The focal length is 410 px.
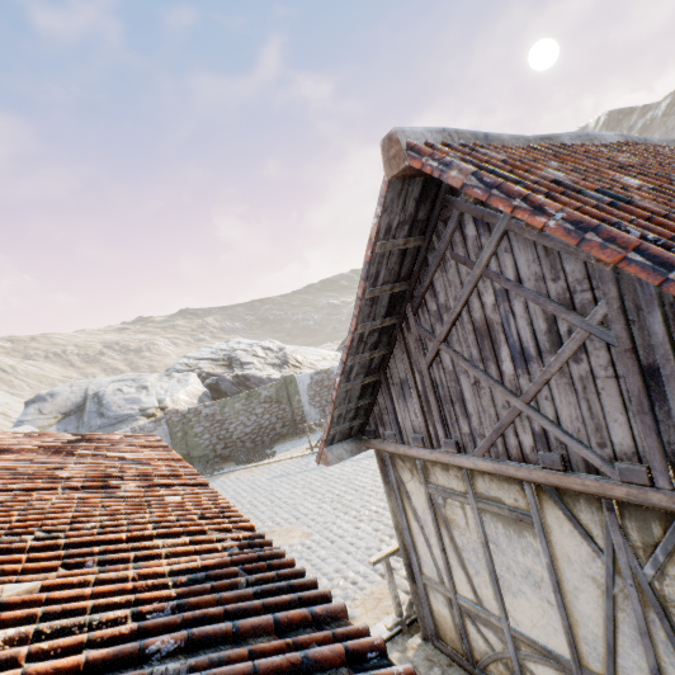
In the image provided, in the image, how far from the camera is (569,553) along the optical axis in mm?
3815

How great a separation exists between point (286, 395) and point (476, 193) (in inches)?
803

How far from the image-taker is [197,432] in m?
19.8

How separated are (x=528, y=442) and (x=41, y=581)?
3664 millimetres

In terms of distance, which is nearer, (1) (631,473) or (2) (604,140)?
(1) (631,473)

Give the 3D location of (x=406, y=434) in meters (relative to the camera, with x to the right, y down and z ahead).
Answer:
(0.83, 1.18, 5.03)

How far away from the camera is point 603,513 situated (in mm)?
3429

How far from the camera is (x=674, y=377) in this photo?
258 centimetres

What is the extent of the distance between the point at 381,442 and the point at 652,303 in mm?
3549

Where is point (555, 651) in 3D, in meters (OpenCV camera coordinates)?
(2.14, 3.09, 4.19)

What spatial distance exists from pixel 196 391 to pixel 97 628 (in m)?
22.4

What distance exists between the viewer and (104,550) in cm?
303

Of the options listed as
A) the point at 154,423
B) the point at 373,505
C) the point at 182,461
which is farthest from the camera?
the point at 154,423

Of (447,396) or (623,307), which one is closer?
(623,307)

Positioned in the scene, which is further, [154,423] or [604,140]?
[154,423]

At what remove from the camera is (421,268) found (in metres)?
4.18

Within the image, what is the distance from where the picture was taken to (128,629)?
6.49 feet

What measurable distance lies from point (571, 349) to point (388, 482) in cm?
372

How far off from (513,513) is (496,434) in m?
0.99

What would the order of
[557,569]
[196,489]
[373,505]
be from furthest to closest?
[373,505] > [196,489] > [557,569]

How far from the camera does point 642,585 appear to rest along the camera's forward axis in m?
3.30

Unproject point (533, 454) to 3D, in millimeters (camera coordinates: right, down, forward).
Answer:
(1667, 999, 3583)

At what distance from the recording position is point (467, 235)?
11.9 feet
